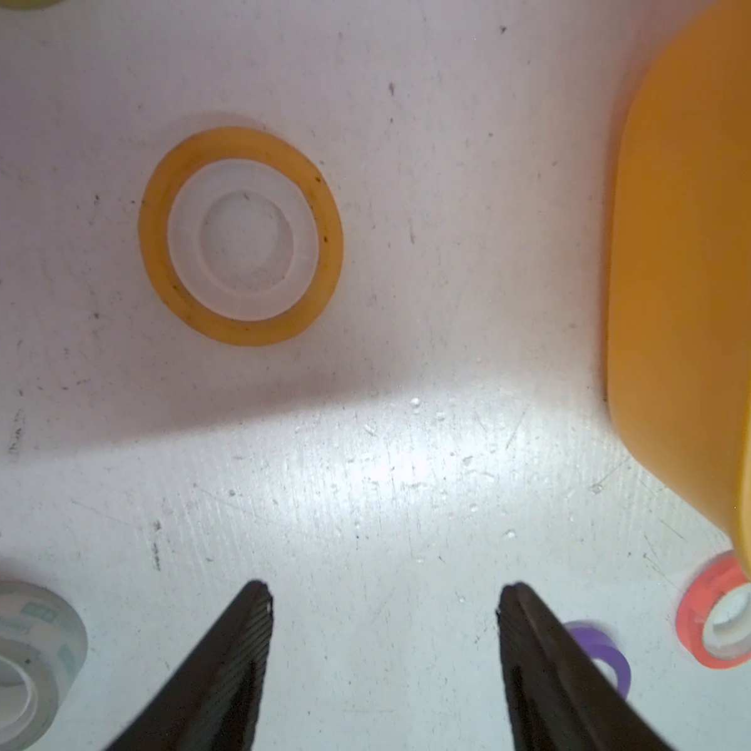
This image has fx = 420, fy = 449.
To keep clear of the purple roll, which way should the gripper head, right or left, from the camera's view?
Left.

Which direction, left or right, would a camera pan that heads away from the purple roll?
Left.

